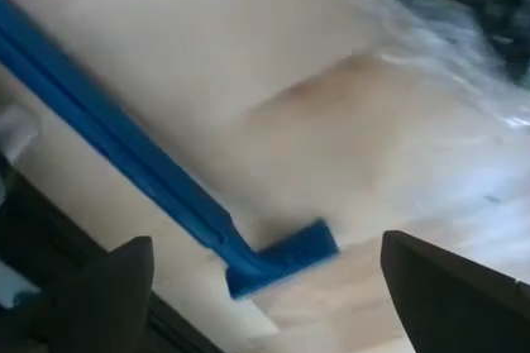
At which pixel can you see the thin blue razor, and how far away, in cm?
[123, 161], 10.9 cm
